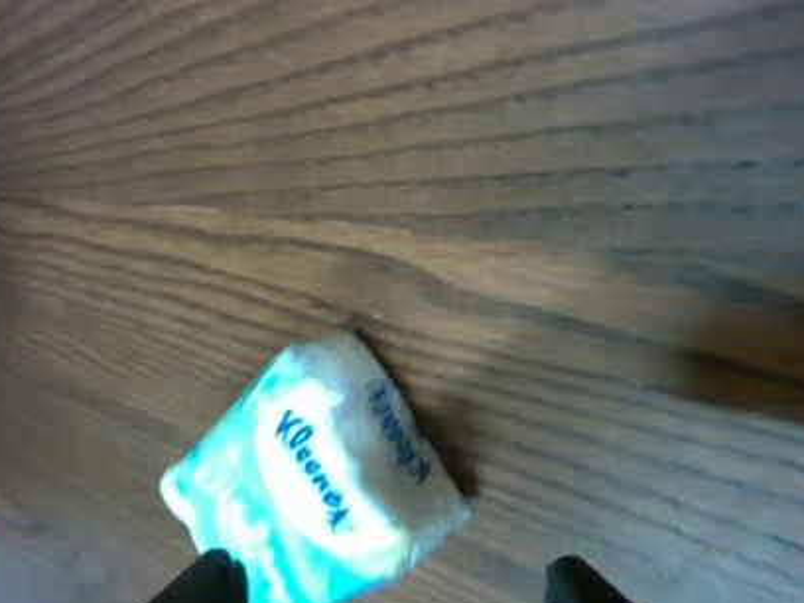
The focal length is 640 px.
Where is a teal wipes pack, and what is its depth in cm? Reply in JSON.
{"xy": [312, 489], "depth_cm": 13.3}
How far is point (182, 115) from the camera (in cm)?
16.6
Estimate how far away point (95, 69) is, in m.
0.18
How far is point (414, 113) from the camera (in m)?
0.13
